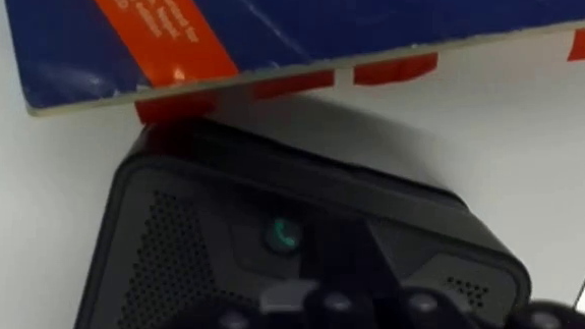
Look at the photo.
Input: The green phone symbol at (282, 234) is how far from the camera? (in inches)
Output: Approximately 8.7 inches.
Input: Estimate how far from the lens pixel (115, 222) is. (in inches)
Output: Approximately 8.5 inches.
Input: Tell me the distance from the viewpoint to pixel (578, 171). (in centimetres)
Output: Approximately 28.4 centimetres.
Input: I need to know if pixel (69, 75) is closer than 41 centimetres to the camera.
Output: Yes.
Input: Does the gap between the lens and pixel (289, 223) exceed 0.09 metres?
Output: Yes.
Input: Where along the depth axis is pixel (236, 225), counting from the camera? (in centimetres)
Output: Approximately 21.9 centimetres.
